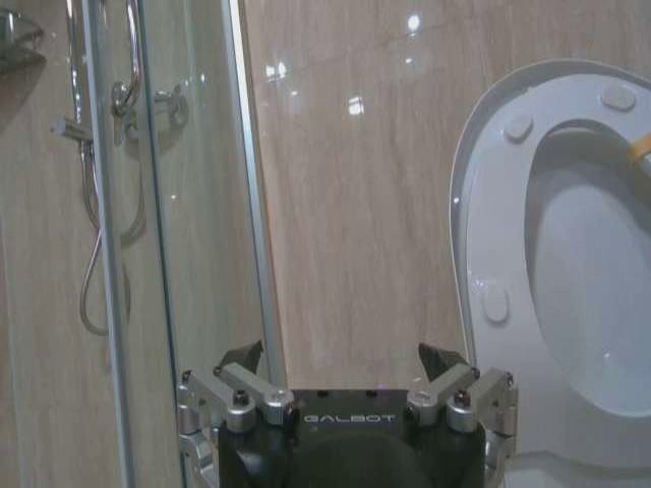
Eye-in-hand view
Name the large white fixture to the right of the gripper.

A toilet

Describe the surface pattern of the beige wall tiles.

Streaky, wood-like or marble-like grain

How far off is the point at (235,102) from whoever took this picture in millimeters?

859 millimetres

For this image, determine the depth of the chrome hose at (94,255). (in millimeters)

905 millimetres

Can you tell how far the point at (553,302) is from the camera in millimeters?

490 millimetres

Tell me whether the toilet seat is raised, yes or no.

Yes, it is raised.

